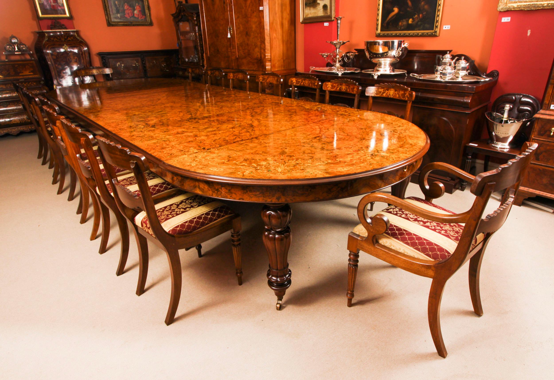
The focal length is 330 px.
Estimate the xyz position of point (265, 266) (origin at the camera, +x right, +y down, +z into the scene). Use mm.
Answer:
(-71, 466, 1978)

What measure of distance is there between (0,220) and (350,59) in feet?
12.0

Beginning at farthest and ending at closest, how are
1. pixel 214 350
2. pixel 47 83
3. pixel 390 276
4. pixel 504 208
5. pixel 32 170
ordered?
1. pixel 47 83
2. pixel 32 170
3. pixel 390 276
4. pixel 214 350
5. pixel 504 208

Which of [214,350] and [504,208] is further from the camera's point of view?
[214,350]

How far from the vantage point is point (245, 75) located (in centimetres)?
343

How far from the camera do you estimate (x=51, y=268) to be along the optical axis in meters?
2.05

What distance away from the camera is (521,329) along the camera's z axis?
4.94 ft

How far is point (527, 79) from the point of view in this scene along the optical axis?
2.67 m

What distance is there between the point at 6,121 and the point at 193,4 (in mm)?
3353

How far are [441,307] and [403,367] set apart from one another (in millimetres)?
439

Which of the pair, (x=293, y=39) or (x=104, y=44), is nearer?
(x=293, y=39)

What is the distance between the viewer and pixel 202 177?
51.1 inches

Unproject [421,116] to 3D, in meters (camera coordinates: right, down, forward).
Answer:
(1.25, -0.64, 2.82)

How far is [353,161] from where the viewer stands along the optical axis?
138 centimetres

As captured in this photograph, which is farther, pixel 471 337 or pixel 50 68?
pixel 50 68

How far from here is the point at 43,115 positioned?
331 cm

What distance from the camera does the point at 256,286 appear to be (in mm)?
1815

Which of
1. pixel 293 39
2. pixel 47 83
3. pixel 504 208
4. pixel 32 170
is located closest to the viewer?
pixel 504 208

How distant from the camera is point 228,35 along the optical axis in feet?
15.2

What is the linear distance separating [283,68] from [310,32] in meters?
0.56

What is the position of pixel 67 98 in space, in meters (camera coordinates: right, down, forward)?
(-2.05, -0.90, 3.19)

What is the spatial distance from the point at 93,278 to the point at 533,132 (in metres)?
3.15

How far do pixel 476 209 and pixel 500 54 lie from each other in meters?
2.36
